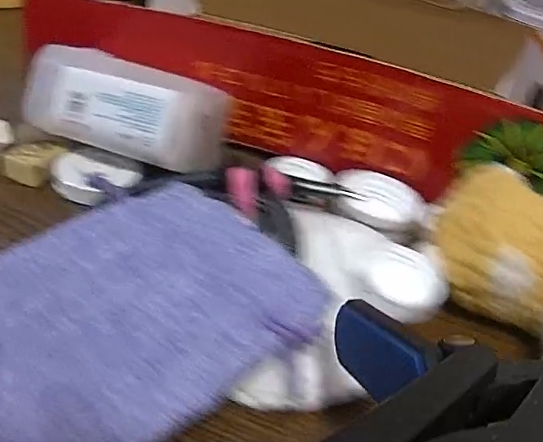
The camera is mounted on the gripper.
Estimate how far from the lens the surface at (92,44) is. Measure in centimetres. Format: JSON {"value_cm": 29.7}
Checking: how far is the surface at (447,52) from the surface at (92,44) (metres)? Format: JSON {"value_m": 0.301}
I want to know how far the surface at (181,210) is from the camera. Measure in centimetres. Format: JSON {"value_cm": 21.0}
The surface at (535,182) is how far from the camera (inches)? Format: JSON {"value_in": 10.4}
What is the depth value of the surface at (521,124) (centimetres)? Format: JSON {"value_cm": 25.2}
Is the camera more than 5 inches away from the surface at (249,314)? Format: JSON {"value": true}
